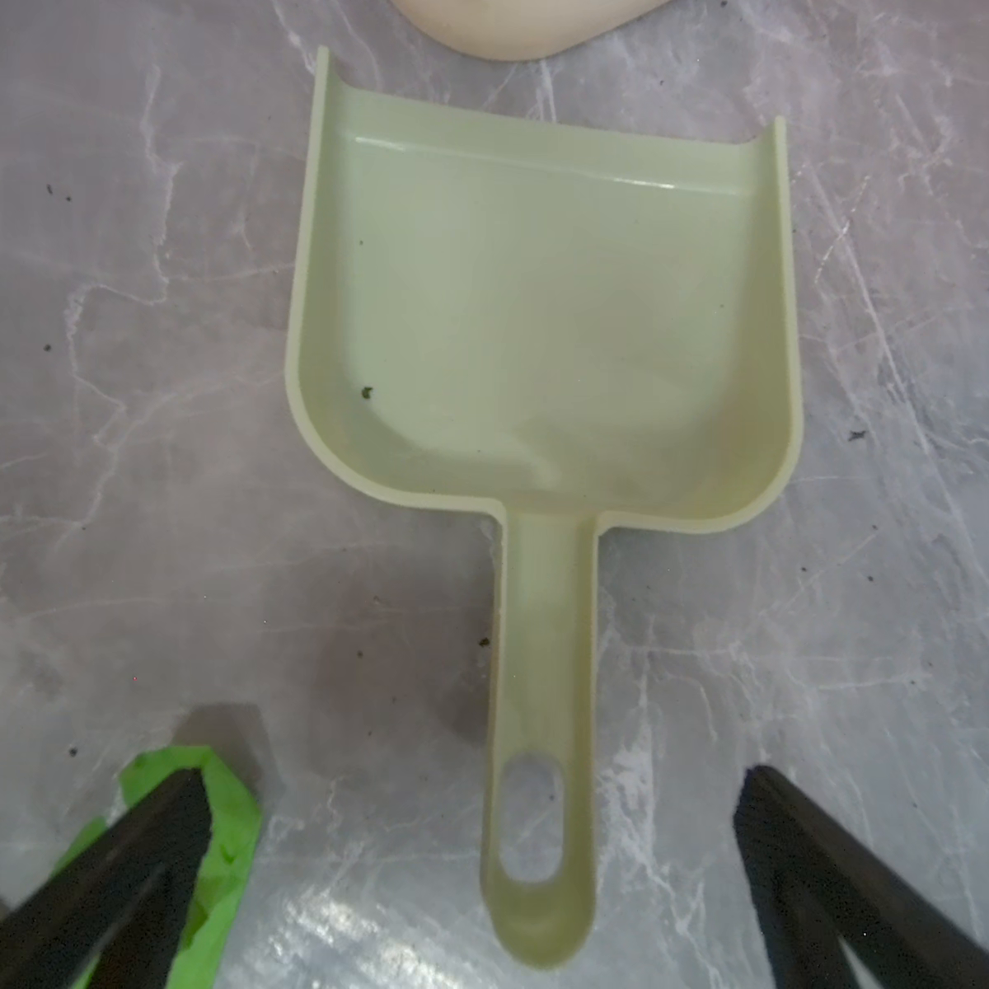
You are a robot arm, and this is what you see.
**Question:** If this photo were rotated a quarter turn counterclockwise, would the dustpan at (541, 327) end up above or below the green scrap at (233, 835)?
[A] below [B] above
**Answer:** B

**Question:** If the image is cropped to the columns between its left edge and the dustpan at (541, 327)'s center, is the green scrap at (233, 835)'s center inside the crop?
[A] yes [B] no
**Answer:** A

